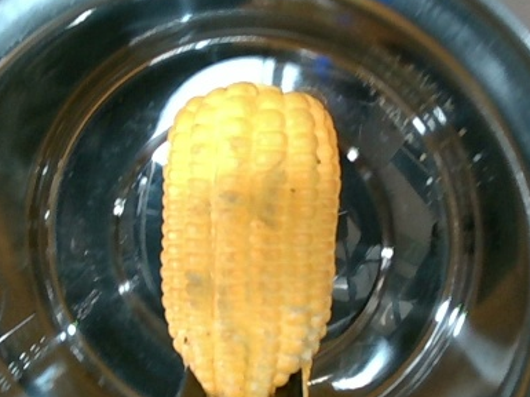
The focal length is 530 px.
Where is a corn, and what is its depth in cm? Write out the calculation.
Pixel: (252, 168)
Edges: (164, 306), (329, 311)
Size in the image = √((329 − 164)² + (311 − 306)²) = 165 px
Physical size ≈ 4.4 cm
Distance = focal length × physical size ÷ size in the image = 530 × 4.4 ÷ 165 = 14.1 cm
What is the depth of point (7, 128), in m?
0.189
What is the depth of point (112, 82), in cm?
20.7
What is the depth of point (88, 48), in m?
0.183
